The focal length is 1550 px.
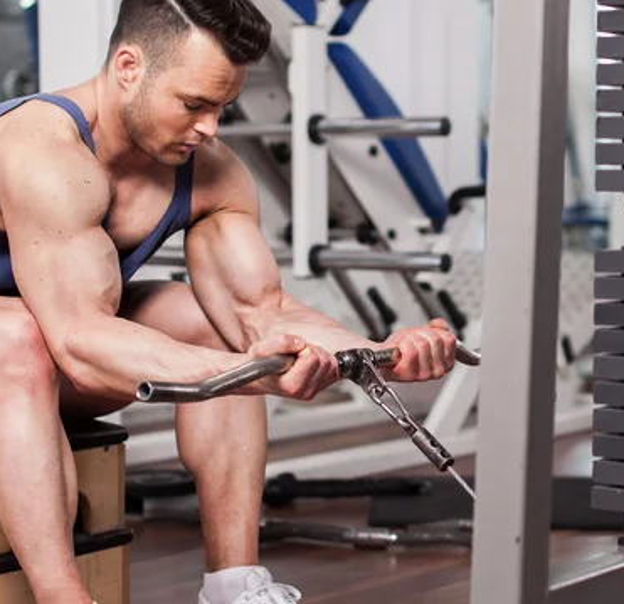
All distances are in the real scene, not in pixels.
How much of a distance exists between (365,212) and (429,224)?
0.68 feet

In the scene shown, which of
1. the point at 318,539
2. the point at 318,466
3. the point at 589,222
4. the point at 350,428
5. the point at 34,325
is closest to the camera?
the point at 34,325

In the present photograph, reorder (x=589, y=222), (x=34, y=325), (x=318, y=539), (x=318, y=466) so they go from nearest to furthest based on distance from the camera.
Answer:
(x=34, y=325) → (x=318, y=539) → (x=318, y=466) → (x=589, y=222)

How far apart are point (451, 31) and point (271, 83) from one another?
1.79 metres

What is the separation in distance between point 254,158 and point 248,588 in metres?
2.02

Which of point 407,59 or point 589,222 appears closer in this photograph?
point 407,59

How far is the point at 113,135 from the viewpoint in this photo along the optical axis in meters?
2.35

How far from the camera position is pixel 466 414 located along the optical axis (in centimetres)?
429

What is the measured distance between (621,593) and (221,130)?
2424 mm

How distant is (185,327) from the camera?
8.27ft

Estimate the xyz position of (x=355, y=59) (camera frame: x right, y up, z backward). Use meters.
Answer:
(0.12, 0.66, -4.19)

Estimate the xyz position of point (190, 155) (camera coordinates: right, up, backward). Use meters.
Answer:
(-0.19, 0.23, -2.47)

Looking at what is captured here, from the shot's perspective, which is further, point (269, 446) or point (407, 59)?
point (407, 59)

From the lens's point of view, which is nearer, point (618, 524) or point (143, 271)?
point (618, 524)

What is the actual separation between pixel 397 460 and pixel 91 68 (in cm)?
138

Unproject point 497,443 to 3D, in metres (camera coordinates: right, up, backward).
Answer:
(0.18, -0.13, -1.47)

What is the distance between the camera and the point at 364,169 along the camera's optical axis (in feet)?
13.9

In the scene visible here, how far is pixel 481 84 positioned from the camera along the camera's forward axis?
8191mm

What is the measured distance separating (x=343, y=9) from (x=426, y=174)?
539 mm

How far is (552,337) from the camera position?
58.3 inches

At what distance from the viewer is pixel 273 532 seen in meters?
3.14

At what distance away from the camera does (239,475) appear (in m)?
2.46

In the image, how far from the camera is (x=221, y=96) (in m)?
2.22
